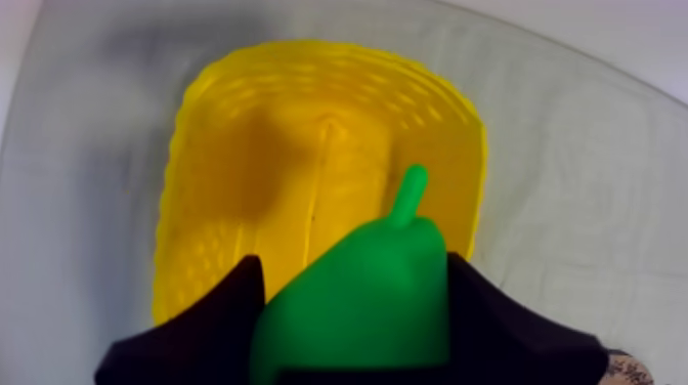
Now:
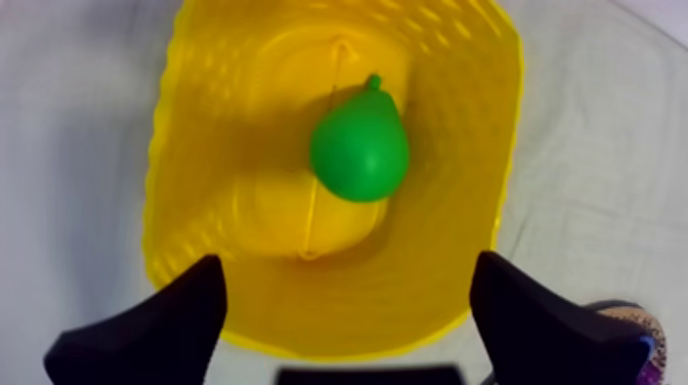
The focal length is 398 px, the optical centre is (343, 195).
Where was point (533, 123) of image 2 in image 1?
[512, 186]
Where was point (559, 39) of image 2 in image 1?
[539, 103]
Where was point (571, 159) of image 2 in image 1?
[549, 218]
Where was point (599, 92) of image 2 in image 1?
[578, 152]
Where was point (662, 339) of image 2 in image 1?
[646, 381]
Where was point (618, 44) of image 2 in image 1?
[599, 102]
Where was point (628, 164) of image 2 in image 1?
[607, 218]
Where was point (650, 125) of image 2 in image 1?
[631, 178]
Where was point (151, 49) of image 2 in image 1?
[158, 120]
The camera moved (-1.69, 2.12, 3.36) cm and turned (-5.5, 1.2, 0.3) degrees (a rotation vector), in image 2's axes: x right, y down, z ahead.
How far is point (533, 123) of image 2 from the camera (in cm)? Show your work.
In image 1: (512, 186)
Lens distortion: too large to triangulate
Depth ≈ 32.1 cm
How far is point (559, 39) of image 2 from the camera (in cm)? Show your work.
In image 1: (539, 103)
Lens distortion: too large to triangulate
Depth ≈ 31.2 cm
